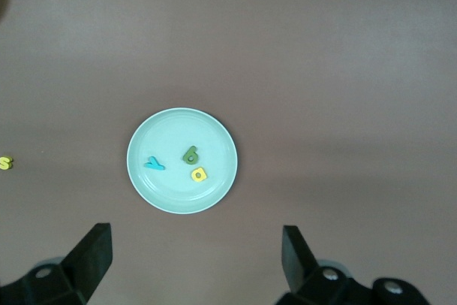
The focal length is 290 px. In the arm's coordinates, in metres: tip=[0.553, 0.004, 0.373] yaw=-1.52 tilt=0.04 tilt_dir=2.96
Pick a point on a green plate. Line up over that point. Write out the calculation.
Green plate: pixel (138, 170)
Going straight down, the gripper lands at: (212, 127)
Offset right in the image ≈ -0.139 m
Offset up in the image ≈ -0.078 m
Image right, in the arm's axes = (cos(yaw), sin(yaw)) = (cos(-1.52), sin(-1.52)) = (0.051, -0.999)
Image up, in the arm's axes = (-sin(yaw), cos(yaw)) = (0.999, 0.051)
Move = offset right × image right + offset up × image up = -0.139 × (0.051, -0.999) + (-0.078) × (0.999, 0.051) = (-0.085, 0.135) m
Goal = tip + move = (0.553, 0.004) + (-0.085, 0.135) = (0.468, 0.139) m
Distance to move = √((-0.085)² + 0.135²) = 0.160 m
Lined up already (within 0.02 m)? 0.160 ≥ 0.02, so no
